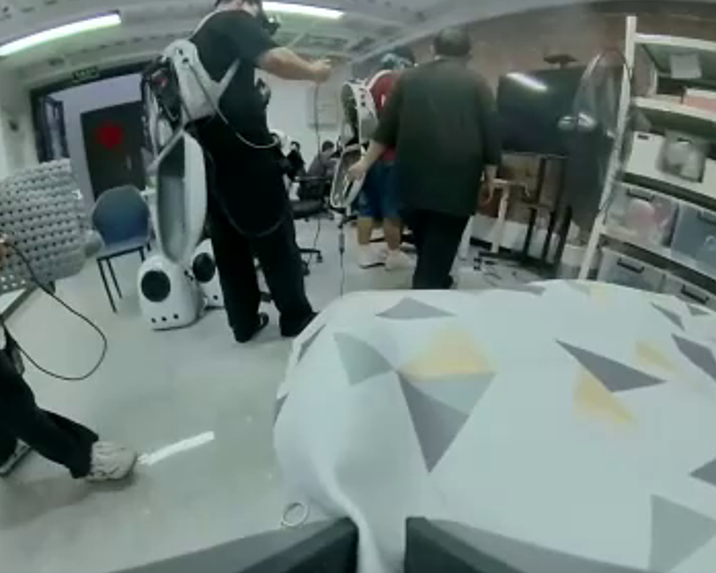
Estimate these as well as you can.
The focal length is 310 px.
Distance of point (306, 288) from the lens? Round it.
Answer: 229 cm
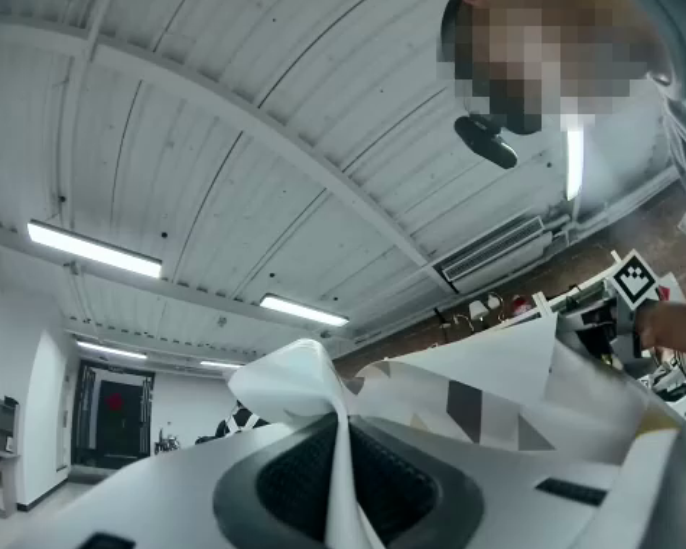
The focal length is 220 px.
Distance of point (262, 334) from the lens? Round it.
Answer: 380 cm
